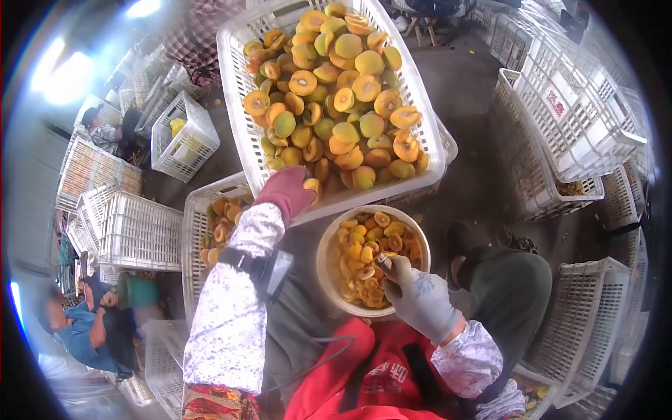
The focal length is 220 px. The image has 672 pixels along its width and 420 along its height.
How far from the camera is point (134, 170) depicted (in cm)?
115.7

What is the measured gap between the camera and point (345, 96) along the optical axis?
1.156ft

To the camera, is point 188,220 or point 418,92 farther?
point 188,220

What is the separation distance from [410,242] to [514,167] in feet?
1.621

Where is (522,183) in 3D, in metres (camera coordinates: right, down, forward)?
(0.612, -0.124, 0.495)

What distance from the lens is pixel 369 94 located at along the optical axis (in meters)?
0.342

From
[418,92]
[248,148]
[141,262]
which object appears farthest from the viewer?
[141,262]

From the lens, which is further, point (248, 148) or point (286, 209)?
point (248, 148)

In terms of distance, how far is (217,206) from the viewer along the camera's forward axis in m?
0.676

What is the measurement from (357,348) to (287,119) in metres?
0.480

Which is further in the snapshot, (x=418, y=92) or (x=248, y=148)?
(x=248, y=148)

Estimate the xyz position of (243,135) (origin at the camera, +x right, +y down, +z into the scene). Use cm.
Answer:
(-18.1, -16.9, 37.5)

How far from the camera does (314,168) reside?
47.9 cm

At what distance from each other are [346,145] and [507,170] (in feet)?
2.079

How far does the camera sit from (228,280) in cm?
23.5

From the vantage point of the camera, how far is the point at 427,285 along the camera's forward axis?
0.263 metres

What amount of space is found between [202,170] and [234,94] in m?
0.900

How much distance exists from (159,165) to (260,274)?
104.2 cm

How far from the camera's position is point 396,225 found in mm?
506

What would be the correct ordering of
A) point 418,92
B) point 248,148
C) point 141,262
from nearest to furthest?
point 418,92
point 248,148
point 141,262

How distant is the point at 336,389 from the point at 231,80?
629 millimetres

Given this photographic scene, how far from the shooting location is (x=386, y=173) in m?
0.396

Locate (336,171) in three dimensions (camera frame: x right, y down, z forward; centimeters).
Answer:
(0.5, -10.8, 46.1)
